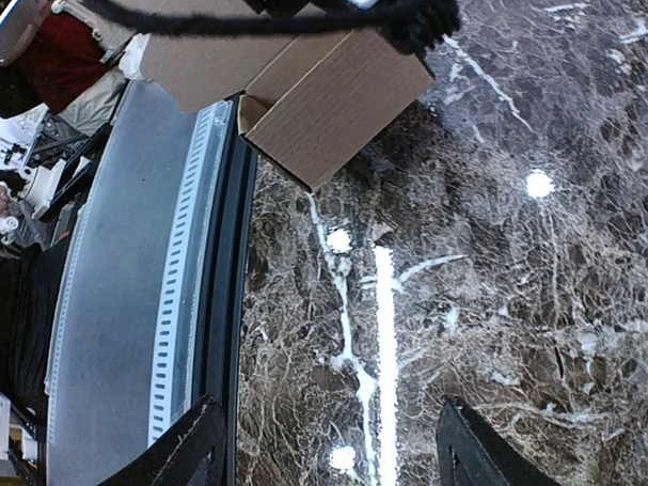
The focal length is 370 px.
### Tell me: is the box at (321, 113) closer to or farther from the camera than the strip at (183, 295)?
Closer.

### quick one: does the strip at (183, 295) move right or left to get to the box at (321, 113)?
Right.

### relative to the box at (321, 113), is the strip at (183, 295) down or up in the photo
Down.

